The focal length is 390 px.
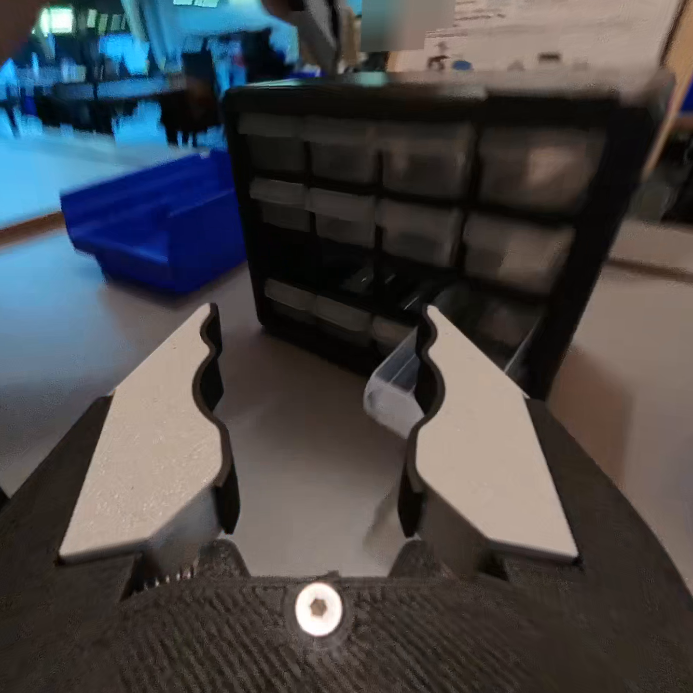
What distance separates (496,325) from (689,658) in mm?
222

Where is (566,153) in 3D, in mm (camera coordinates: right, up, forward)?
(100, 89, 185)

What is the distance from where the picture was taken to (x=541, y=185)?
20.1 cm

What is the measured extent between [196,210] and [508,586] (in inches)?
17.48

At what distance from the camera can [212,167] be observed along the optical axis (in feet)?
2.15

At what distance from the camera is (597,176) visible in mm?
179

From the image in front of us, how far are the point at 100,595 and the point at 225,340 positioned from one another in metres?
0.35

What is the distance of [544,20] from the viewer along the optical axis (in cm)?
44.9

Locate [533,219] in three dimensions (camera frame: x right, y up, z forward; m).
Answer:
(0.097, 0.067, 0.212)

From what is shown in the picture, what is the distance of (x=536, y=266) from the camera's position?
0.731 ft

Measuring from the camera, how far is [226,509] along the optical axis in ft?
0.24

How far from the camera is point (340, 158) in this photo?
257mm

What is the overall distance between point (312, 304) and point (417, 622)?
0.30 meters

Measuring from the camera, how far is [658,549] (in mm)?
65

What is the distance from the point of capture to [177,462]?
0.07 m

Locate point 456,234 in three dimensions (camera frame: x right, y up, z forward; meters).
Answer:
(0.066, 0.069, 0.240)
